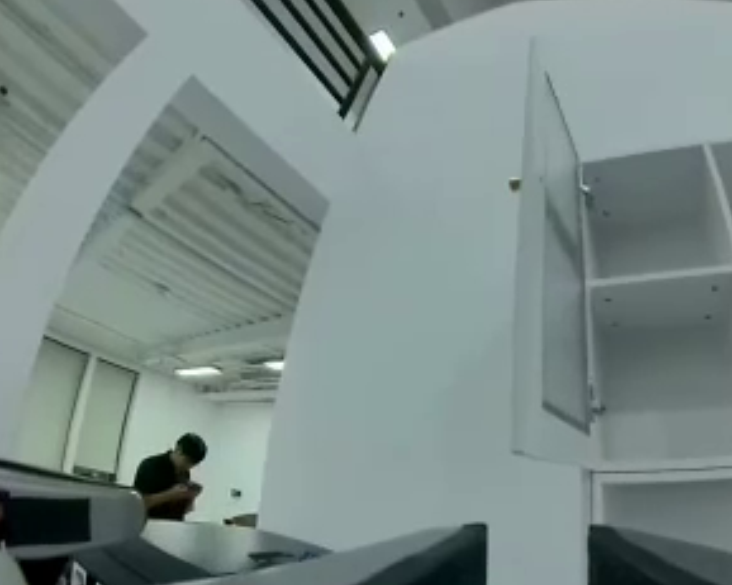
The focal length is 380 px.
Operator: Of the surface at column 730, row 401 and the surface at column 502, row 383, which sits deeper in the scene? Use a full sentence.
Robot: Of the surface at column 730, row 401 and the surface at column 502, row 383, the one sitting further away is the surface at column 502, row 383.
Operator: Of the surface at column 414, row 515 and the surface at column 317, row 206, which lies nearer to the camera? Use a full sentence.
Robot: Checking the surface at column 414, row 515 against the surface at column 317, row 206, the one with less depth is the surface at column 414, row 515.
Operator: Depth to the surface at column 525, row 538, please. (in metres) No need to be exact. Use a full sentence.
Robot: The distance from the camera to the surface at column 525, row 538 is 0.68 meters.
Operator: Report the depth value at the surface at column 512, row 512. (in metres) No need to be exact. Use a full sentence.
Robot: From the lens, the surface at column 512, row 512 is about 0.72 meters away.
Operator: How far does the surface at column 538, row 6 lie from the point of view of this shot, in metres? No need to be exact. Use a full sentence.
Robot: The surface at column 538, row 6 is at a depth of 1.81 meters.
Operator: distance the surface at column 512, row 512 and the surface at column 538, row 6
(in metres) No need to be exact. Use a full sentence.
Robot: Measured point to point, the surface at column 512, row 512 and the surface at column 538, row 6 are 2.50 meters apart.
